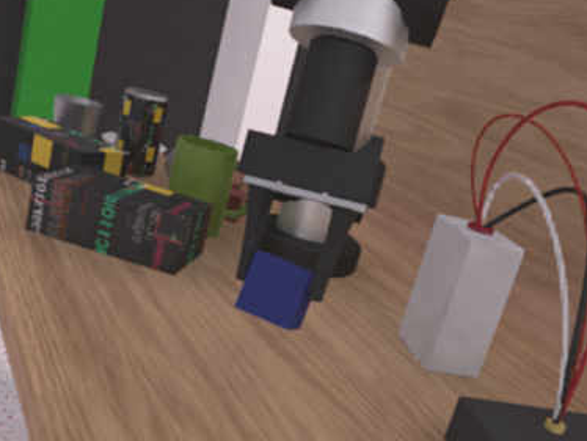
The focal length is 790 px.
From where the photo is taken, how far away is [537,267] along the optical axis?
43.27 inches

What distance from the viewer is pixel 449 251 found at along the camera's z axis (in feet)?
2.461

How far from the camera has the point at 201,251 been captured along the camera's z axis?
2.988ft

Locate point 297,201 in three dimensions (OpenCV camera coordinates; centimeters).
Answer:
(0.5, -2.2, 95.8)

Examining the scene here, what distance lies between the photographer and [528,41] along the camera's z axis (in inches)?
46.34

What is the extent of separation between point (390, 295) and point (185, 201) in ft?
0.883

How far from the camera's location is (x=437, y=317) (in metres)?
0.747

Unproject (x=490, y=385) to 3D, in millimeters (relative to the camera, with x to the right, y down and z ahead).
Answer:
(190, 159, 755)

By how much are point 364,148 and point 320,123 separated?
1.296 ft

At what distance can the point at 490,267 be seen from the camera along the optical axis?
726mm

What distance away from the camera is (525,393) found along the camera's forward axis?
2.489 feet

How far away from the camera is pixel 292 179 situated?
55.7 centimetres
